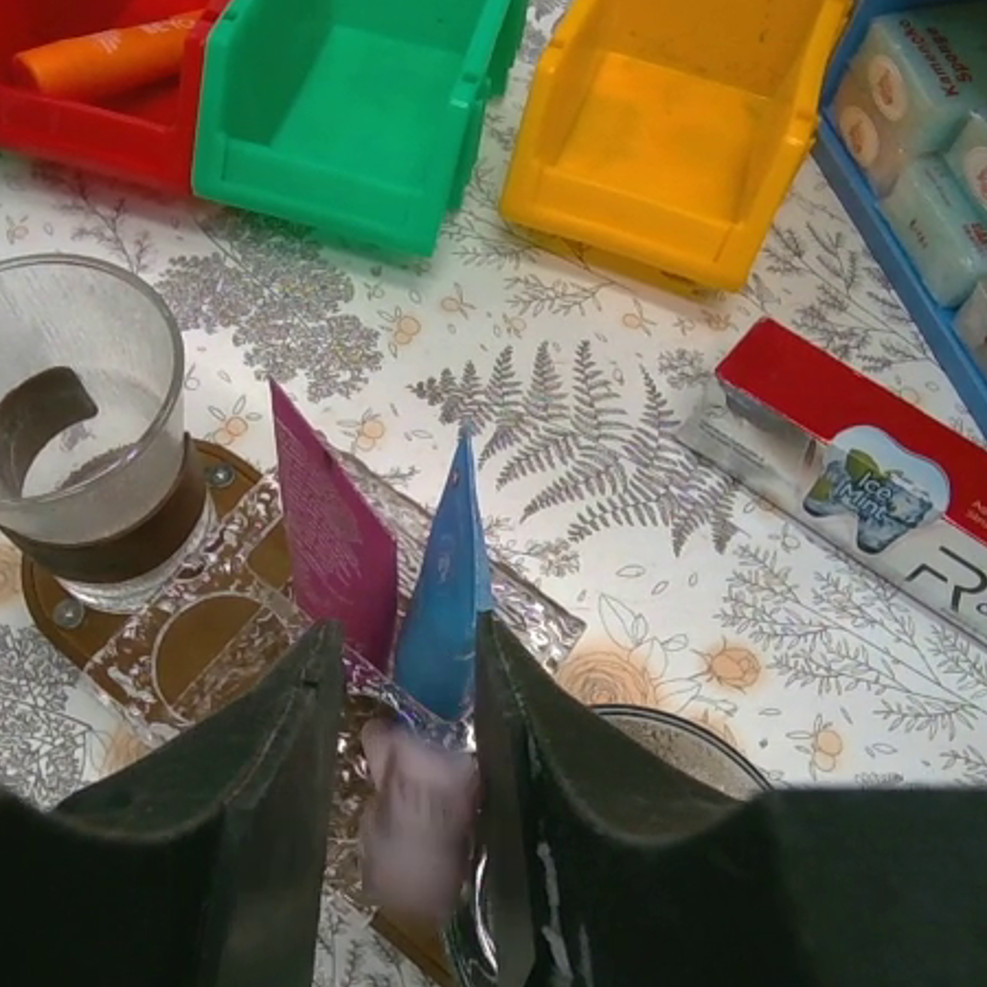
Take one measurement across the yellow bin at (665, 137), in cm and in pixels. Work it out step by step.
Physical span ≈ 12.1 cm
Edge pixels: (535, 74), (805, 149)
Span in the image = sqrt((805 - 535)^2 + (149 - 74)^2) = 280 px
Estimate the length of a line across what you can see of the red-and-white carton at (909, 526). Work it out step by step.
Physical span ≈ 6.3 cm
Edge pixels: (879, 575), (966, 439)
Span in the image = sqrt((966 - 879)^2 + (575 - 439)^2) = 161 px
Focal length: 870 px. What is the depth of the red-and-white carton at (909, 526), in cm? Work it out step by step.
Depth = focal length * physical span / span in the image = 870 * 6.3 / 161 = 34.0 cm
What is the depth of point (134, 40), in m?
0.439
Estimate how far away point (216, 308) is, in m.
0.413
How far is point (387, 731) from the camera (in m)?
0.231
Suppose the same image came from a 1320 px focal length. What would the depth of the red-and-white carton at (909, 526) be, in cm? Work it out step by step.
Depth = focal length * physical span / span in the image = 1320 * 6.3 / 161 = 51.7 cm
